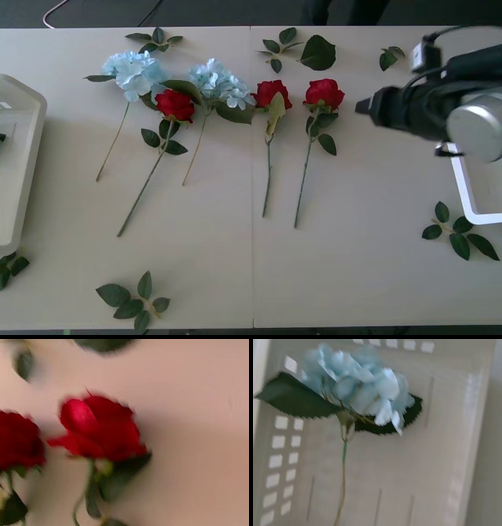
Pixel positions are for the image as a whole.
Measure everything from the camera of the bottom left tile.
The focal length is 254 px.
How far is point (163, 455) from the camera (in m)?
0.270
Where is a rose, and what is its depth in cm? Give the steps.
Pixel: (99, 426)
Edges: (93, 458), (113, 401)
Span in pixels = √((113 − 93)² + (458 − 401)²) = 60 px
Physical span ≈ 5.4 cm
Distance from the camera = focal length × physical span ÷ span in pixels = 254 × 5.4 ÷ 60 = 22.9 cm
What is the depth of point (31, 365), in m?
0.304
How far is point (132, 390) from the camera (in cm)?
28.6
